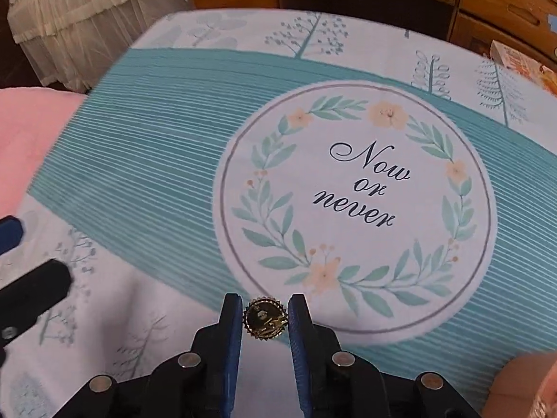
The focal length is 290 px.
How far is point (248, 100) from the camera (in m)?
0.22
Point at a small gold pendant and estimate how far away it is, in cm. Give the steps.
Position in the image: (264, 319)
Edge pixels: (265, 297), (265, 339)
Span in the image = 339 - 297 = 42 px
Physical span ~ 1.9 cm
Distance = focal length * physical span / span in the image = 290 * 1.9 / 42 = 13.1 cm
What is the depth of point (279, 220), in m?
0.18
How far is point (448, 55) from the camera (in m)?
0.21
